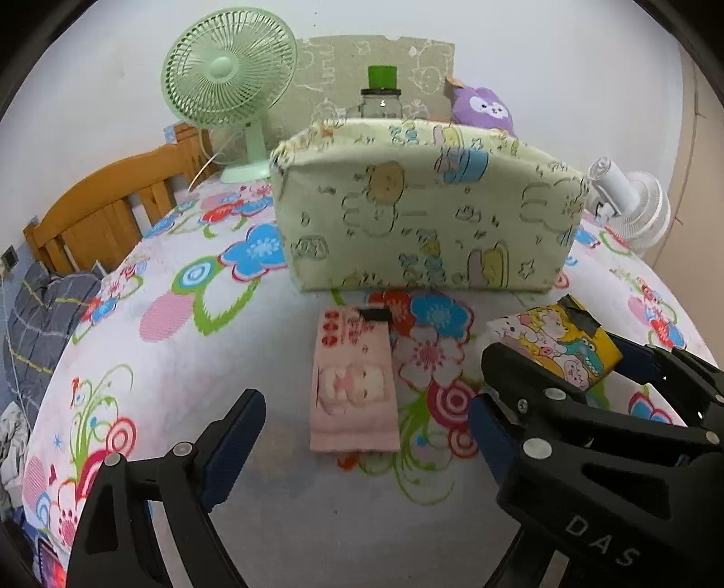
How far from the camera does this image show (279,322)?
17.4 centimetres

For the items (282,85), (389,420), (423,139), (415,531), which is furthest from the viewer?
(282,85)

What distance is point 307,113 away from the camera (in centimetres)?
48.1

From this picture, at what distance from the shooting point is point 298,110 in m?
0.47

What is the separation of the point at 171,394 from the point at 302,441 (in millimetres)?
90

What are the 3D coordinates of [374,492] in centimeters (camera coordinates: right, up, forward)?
(0.4, -7.5, 10.2)

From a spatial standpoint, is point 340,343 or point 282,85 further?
point 282,85

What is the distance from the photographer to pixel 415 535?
8.7cm

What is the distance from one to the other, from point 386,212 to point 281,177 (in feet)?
0.20

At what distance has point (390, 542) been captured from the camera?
0.281ft

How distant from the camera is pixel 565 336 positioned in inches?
4.11

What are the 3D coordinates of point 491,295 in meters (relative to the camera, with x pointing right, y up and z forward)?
(0.091, 0.015, 0.186)

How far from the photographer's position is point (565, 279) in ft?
0.66

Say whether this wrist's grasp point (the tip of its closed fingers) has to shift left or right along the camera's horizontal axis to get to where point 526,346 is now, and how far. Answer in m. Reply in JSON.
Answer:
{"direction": "right", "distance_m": 0.068}

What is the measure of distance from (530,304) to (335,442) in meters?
0.16

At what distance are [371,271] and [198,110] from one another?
1.287ft

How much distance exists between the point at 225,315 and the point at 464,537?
19.4cm

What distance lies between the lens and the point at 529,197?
0.432ft

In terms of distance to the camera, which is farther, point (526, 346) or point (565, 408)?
point (526, 346)

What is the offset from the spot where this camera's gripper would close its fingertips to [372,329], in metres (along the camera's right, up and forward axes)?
(0.004, 0.027, 0.025)

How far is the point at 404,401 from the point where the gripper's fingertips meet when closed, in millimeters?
22

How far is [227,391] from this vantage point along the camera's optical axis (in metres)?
0.14

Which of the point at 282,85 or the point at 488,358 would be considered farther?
the point at 282,85

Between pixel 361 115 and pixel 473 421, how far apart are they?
1.646 ft

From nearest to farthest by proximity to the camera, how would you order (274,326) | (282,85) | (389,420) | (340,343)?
(389,420)
(340,343)
(274,326)
(282,85)

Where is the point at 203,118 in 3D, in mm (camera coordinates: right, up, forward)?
(-248, 303, 291)

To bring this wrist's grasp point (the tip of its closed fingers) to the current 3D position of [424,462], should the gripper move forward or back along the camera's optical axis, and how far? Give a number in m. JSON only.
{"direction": "back", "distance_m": 0.019}
